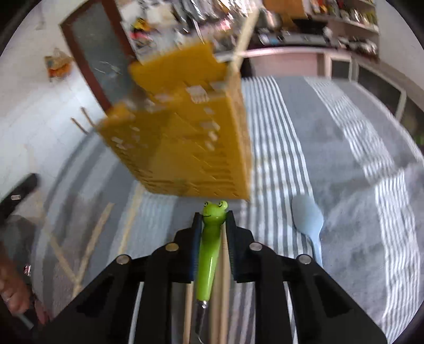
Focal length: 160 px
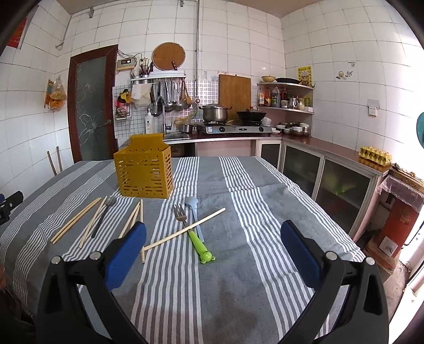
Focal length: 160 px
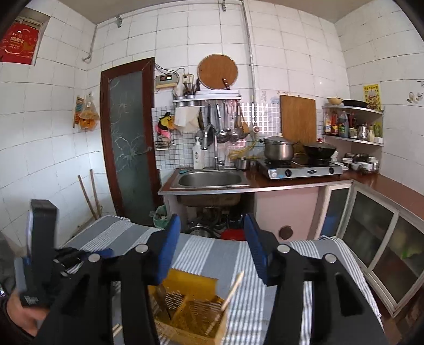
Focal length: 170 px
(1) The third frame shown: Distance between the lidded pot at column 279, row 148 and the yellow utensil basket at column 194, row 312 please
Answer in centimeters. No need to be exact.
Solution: ~113 cm
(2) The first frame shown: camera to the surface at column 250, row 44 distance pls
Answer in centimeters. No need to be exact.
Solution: ~85 cm
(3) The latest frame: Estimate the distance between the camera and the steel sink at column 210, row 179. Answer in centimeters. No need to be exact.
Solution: ~120 cm
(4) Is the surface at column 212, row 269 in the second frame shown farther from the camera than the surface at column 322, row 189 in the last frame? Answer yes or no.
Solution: No
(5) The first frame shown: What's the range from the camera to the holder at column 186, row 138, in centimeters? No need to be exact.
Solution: ~14 cm
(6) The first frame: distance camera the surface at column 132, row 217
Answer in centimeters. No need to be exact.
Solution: ~22 cm
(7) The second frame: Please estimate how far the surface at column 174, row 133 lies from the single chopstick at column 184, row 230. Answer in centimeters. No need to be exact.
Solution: ~146 cm
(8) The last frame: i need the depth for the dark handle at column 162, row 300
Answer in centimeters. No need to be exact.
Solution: ~24 cm
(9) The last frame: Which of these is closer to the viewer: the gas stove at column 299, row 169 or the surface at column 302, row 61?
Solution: The gas stove at column 299, row 169
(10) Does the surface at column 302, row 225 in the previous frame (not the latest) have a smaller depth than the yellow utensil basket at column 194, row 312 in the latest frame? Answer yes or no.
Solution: No
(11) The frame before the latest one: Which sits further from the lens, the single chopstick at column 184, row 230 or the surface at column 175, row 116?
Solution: The surface at column 175, row 116
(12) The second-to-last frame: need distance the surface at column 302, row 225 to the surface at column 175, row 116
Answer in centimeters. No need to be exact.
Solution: ~165 cm
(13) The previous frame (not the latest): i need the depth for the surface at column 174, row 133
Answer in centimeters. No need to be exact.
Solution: ~162 cm
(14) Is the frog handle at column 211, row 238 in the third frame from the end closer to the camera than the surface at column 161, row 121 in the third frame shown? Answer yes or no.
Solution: Yes
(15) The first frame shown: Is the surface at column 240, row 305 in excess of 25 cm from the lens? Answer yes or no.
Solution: No
